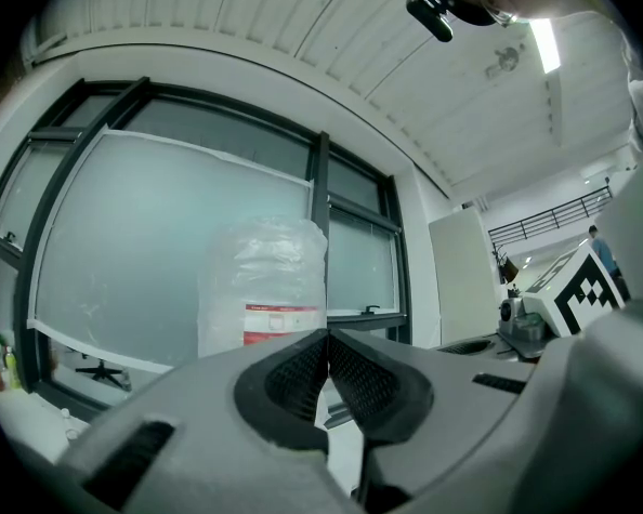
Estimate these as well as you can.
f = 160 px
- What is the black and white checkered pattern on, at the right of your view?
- On a white box-like object
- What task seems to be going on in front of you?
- The gripper seems to be near a clear plastic bag with a red and white label, perhaps to handle it, but the exact task isn't clear.
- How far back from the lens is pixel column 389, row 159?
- Maybe 56.5 in.
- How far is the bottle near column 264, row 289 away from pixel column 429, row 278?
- Roughly 52.0 in.
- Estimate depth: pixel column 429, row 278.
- Looks like 45.5 in.
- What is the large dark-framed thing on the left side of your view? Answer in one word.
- Window
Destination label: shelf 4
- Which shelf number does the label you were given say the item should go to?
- The label says it should go to shelf 4.
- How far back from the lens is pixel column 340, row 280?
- 41.5 in or so.
